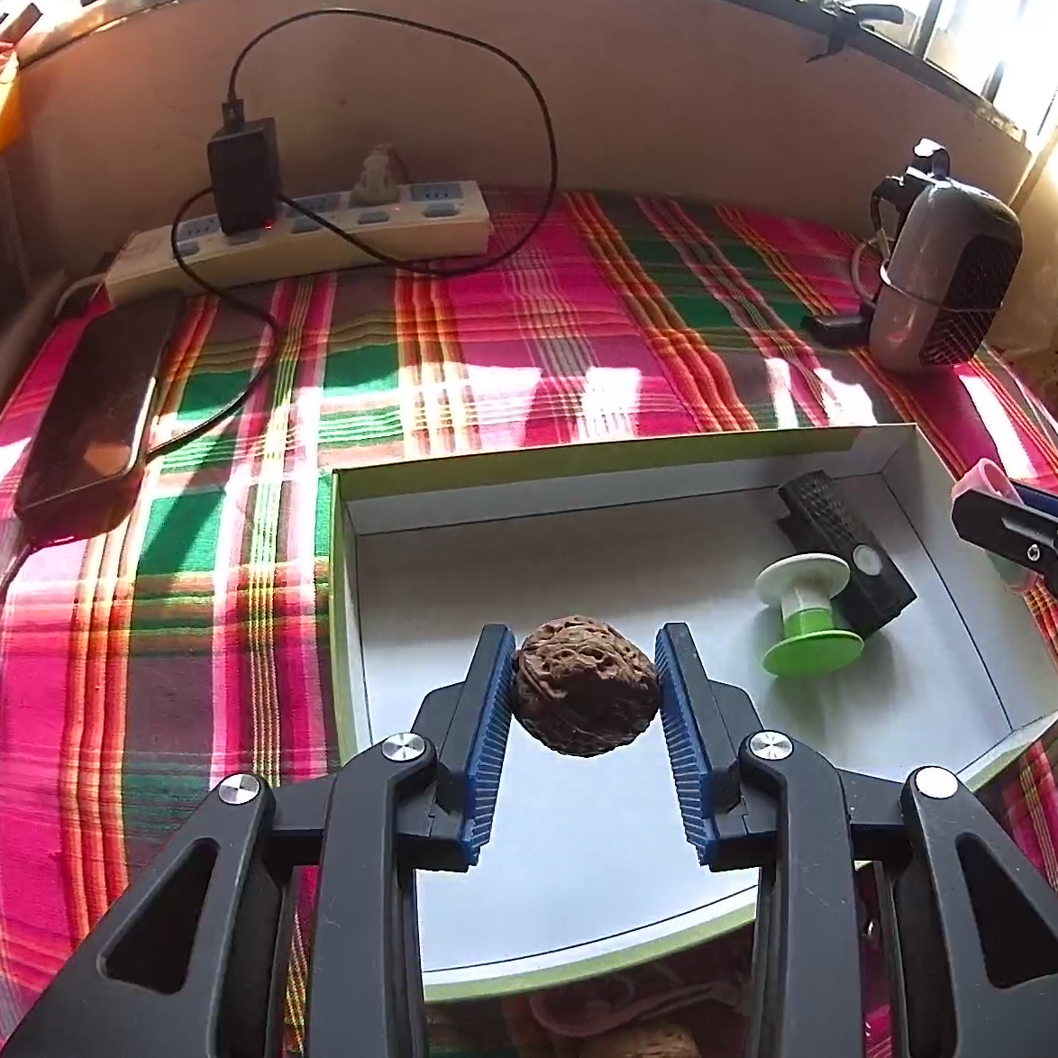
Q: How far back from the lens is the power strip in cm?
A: 29.2cm.
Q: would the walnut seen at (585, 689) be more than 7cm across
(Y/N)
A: N.
